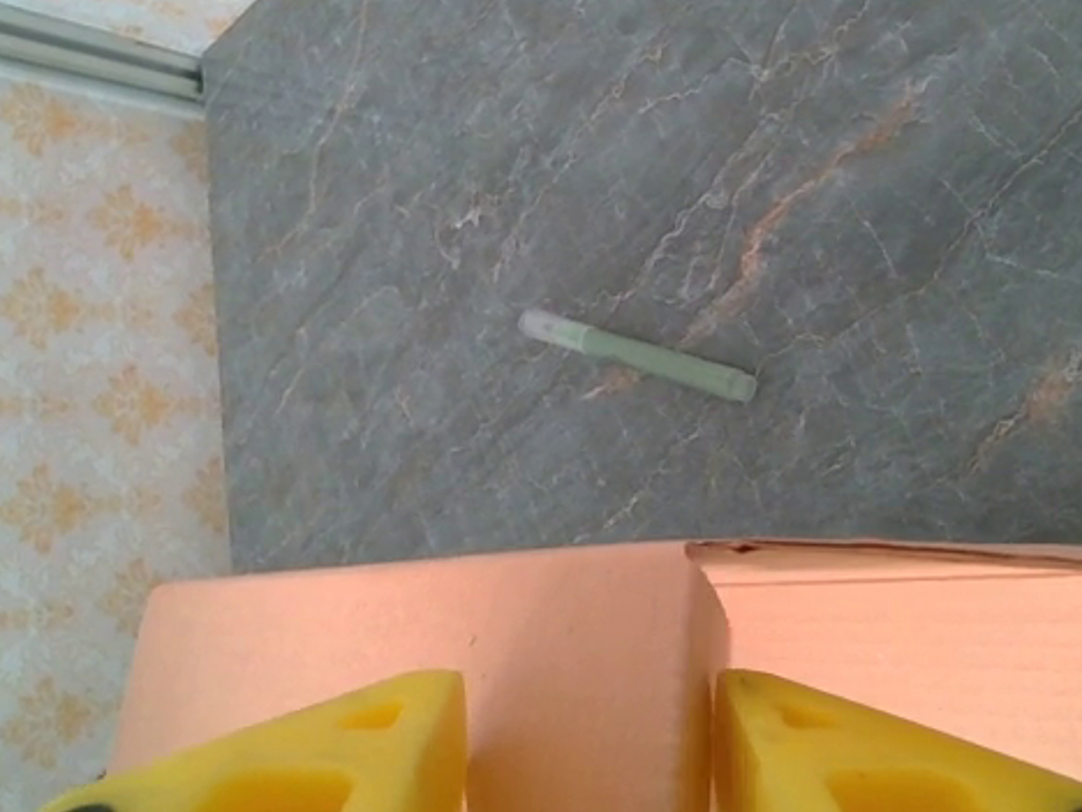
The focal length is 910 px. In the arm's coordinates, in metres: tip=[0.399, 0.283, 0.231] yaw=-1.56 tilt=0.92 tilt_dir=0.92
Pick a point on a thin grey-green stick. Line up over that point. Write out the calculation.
Thin grey-green stick: pixel (636, 355)
Spot straight below the gripper: (590, 709)
Error right in the image ≈ -0.176 m (measured in the arm's xy plane; from this camera angle, the point appears right of the landing spot)
Error up in the image ≈ 0.057 m
Image right, in the arm's axes = (cos(yaw), sin(yaw)) = (cos(-1.56), sin(-1.56)) = (0.011, -1.000)
Image up, in the arm's axes = (-sin(yaw), cos(yaw)) = (1.000, 0.011)
Move = error right × image right + error up × image up = -0.176 × (0.011, -1.000) + 0.057 × (1.000, 0.011) = (0.055, 0.177) m
Goal = tip + move = (0.399, 0.283) + (0.055, 0.177) = (0.454, 0.460) m
Distance to move = √(0.055² + 0.177²) = 0.185 m
Lined up before the move (within 0.02 m)? 0.185 ≥ 0.02, so no
